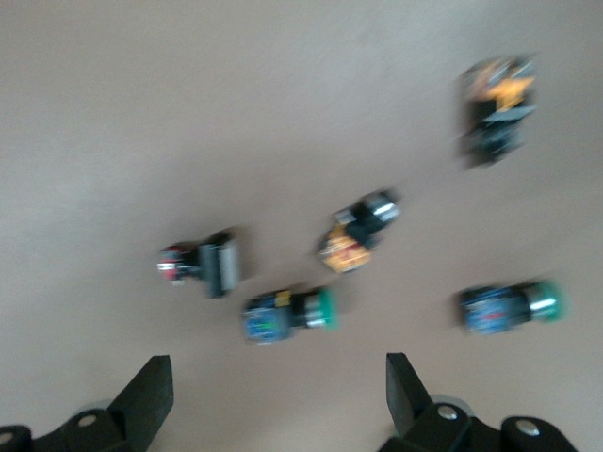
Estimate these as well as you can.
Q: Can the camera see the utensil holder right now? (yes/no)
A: No.
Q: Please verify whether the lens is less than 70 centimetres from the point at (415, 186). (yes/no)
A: Yes.
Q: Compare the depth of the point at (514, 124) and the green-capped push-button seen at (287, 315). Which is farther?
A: The green-capped push-button seen at (287, 315).
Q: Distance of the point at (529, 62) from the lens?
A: 28.5 centimetres.
